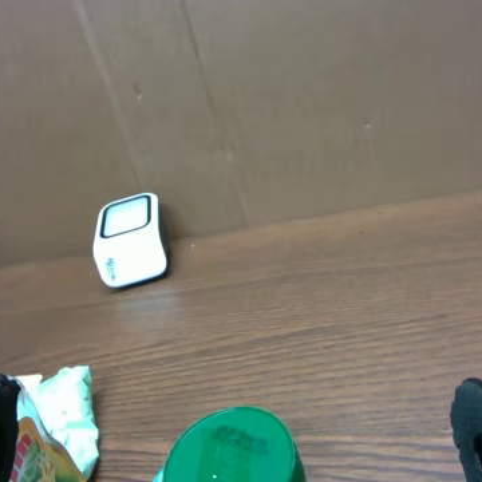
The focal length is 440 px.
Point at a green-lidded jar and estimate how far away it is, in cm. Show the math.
Pixel: (236, 447)
Endpoints: (174, 444), (295, 444)
Size in the image = 295 - 174 = 121 px
Actual size ≈ 6.2 cm
Distance = focal length * actual size / size in the image = 440 * 6.2 / 121 = 22.5 cm
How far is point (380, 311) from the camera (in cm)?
40.2
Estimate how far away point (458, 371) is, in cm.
31.7
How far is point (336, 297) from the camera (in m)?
0.44
